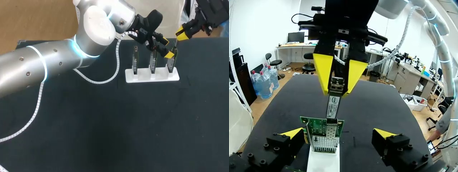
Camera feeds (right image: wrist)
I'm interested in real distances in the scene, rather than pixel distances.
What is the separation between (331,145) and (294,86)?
0.38 m

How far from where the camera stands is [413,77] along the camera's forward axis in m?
1.50

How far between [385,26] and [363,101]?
9.551 feet

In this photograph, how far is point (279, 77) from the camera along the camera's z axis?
192.5cm

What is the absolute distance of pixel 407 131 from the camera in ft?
0.93

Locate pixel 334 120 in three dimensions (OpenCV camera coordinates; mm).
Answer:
(-12, 50, 130)

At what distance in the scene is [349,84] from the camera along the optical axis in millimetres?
115

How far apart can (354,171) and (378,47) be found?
9.627 ft

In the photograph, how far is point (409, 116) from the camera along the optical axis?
367 millimetres

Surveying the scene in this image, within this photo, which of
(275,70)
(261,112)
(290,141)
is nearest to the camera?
(290,141)

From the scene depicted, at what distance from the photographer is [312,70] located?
1835 mm

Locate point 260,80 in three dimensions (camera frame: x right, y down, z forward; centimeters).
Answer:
(-139.4, -14.7, 112.8)

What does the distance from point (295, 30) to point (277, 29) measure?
79.6cm

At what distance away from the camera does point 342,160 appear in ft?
0.61

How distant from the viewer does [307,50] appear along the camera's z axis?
267.9 cm

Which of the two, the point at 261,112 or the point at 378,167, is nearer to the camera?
the point at 378,167

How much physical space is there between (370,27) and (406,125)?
2851mm

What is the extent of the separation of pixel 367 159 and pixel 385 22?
318.7cm

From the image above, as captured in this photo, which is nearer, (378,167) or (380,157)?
(378,167)

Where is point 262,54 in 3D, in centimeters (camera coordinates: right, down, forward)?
(-189.5, -81.8, 154.9)

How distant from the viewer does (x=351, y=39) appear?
0.468ft

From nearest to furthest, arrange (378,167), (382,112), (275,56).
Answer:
(378,167) < (382,112) < (275,56)

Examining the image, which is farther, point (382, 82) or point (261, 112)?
point (382, 82)
